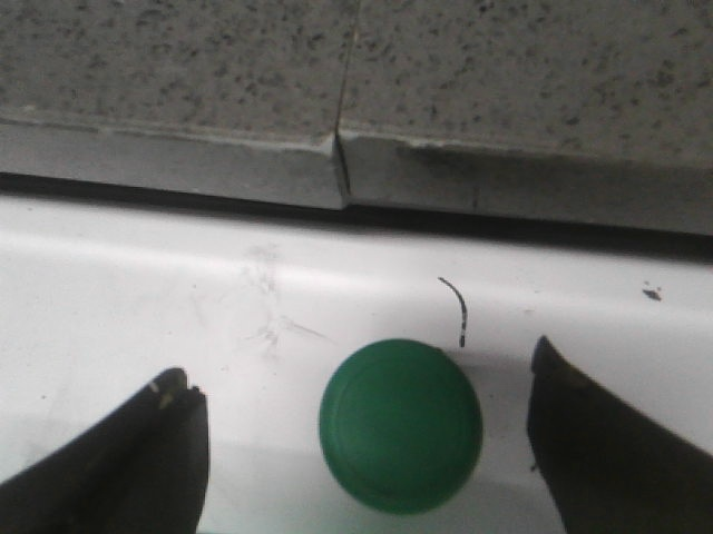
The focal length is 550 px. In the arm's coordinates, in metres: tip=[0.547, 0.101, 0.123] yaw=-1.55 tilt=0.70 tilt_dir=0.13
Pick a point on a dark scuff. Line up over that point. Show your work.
Dark scuff: at (464, 310)
Where the gripper would land: (373, 409)
Gap right in the image ≈ 0.031 m
Gap up in the image ≈ 0.040 m
Image right, in the arm's axes = (cos(yaw), sin(yaw)) = (cos(-1.55), sin(-1.55)) = (0.021, -1.000)
Image up, in the arm's axes = (-sin(yaw), cos(yaw)) = (1.000, 0.021)
Move = gap right · image right + gap up · image up = 0.031 · (0.021, -1.000) + 0.040 · (1.000, 0.021) = (0.041, -0.030) m
Goal = tip + move = (0.547, 0.101) + (0.041, -0.030) = (0.588, 0.071) m
Length of the move = √(0.041² + (-0.030)²) = 0.051 m
Lined up before moving (within 0.02 m)? 0.051 ≥ 0.02, so no
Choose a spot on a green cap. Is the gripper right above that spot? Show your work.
Green cap: at (402, 425)
Where the gripper would land: (373, 409)
Gap right in the image ≈ 0.007 m
Gap up in the image ≈ -0.004 m
Image right, in the arm's axes = (cos(yaw), sin(yaw)) = (cos(-1.55), sin(-1.55)) = (0.021, -1.000)
Image up, in the arm's axes = (-sin(yaw), cos(yaw)) = (1.000, 0.021)
Move = gap right · image right + gap up · image up = 0.007 · (0.021, -1.000) + (-0.004) · (1.000, 0.021) = (-0.004, -0.007) m
Goal = tip + move = (0.547, 0.101) + (-0.004, -0.007) = (0.543, 0.094) m
Length of the move = √((-0.004)² + (-0.007)²) = 0.008 m
Lined up (within 0.02 m)? 0.008 < 0.02, so yes
